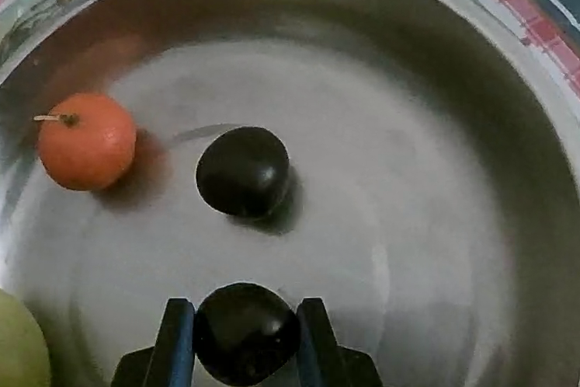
> For a two-finger grasp, how wide is the dark round fruit at 243,324?
It measures about 2.5 cm.
> Quick one: depth of the dark round fruit at 243,324?
11.0 cm, roughly.
> How far does the metal tray lie from the point of view of this shot?
Maybe 13.2 cm.
